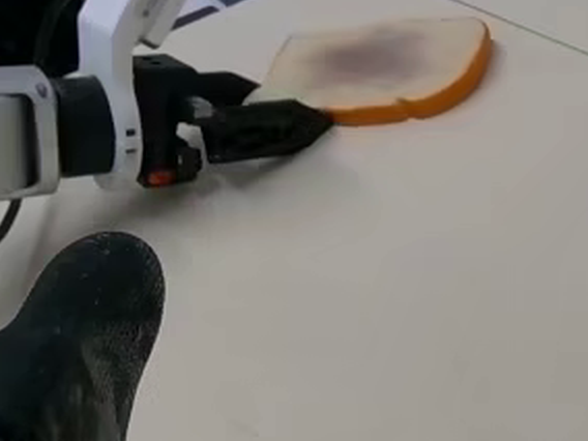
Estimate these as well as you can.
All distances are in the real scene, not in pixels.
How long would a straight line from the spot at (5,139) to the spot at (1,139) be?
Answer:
0.002 metres
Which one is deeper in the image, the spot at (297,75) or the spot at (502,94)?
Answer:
The spot at (297,75)
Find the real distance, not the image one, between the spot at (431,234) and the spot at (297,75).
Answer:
0.193 metres
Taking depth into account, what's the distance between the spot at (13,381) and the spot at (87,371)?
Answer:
0.009 metres
